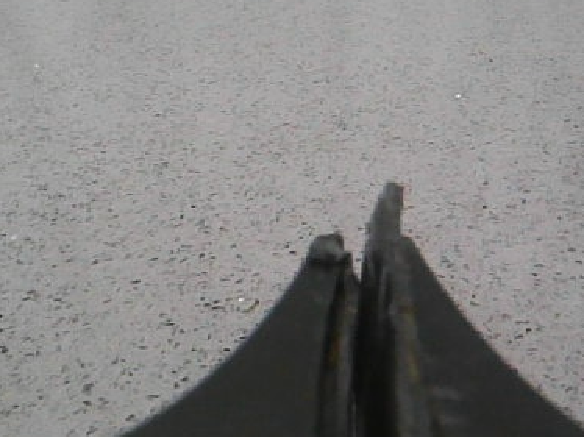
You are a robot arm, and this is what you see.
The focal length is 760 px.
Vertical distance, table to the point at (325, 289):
3.8 inches
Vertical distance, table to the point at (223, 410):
4.1 inches
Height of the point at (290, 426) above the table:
4.2 inches
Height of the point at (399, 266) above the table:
3.8 inches
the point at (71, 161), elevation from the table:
0.0 inches
